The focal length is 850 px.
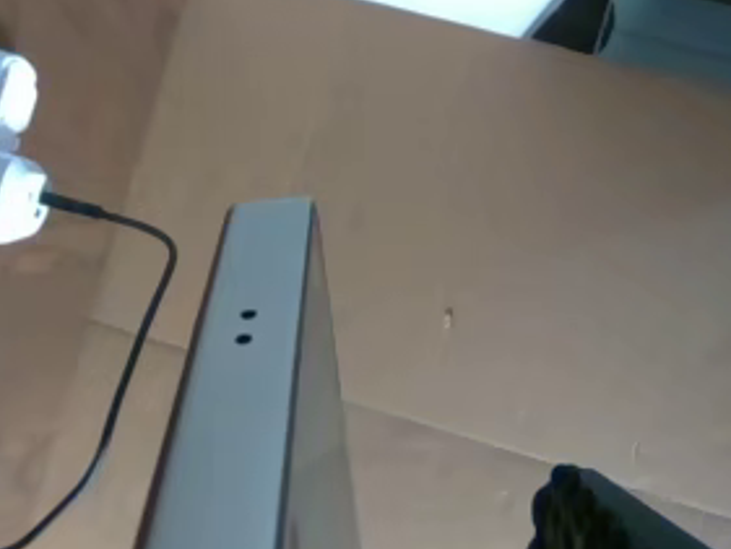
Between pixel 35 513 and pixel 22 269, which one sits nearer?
pixel 22 269

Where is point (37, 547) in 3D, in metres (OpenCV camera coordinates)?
(-0.348, 0.290, 0.877)

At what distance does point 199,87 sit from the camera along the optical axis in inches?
34.95

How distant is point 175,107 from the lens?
88.6cm

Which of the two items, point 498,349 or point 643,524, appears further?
point 498,349

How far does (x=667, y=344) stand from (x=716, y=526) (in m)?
0.178

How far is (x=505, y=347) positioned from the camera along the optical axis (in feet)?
2.894

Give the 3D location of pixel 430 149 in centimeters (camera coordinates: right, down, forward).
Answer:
(6.4, -13.0, 88.4)

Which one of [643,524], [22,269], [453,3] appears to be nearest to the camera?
[643,524]

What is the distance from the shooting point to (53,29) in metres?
0.566

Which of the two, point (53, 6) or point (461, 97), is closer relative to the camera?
point (53, 6)

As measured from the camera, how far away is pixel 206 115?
0.886 m

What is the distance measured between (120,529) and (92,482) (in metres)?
0.057

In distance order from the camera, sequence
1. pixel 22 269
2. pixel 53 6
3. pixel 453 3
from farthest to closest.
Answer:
1. pixel 453 3
2. pixel 22 269
3. pixel 53 6

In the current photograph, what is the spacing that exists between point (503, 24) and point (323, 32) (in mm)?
185

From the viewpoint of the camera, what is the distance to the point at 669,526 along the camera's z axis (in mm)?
84

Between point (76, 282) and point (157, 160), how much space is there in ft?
0.554

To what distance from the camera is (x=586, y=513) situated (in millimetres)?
96

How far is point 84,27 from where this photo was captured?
0.624 m

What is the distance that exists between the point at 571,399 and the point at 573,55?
346 millimetres

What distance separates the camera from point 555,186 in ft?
2.895

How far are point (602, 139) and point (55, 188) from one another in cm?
53.9

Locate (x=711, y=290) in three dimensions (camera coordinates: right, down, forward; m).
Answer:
(0.333, 0.013, 0.879)
